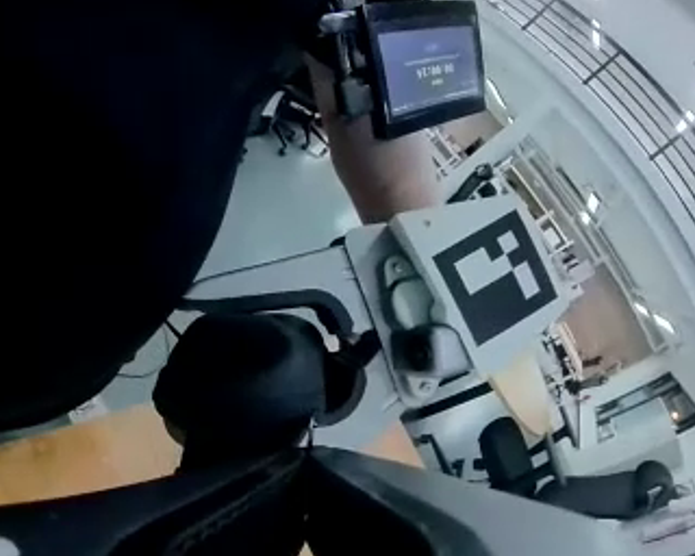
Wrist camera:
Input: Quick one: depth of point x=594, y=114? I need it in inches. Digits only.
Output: 129.8
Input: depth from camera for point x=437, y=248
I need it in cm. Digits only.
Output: 16.7
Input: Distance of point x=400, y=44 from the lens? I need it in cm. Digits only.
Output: 20.9
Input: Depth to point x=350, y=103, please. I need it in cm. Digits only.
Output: 21.7
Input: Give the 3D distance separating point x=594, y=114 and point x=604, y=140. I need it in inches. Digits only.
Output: 13.2
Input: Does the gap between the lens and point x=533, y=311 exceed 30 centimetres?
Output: nope
